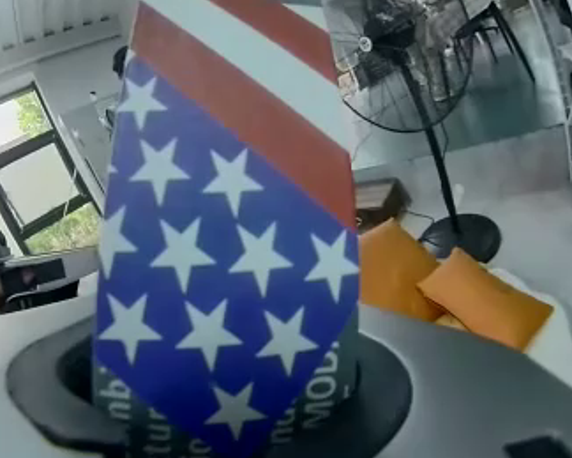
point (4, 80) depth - 4.7 ft
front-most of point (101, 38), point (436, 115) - Point (436, 115)
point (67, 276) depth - 0.7 ft
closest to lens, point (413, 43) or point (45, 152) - Point (413, 43)
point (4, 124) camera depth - 5.6 ft
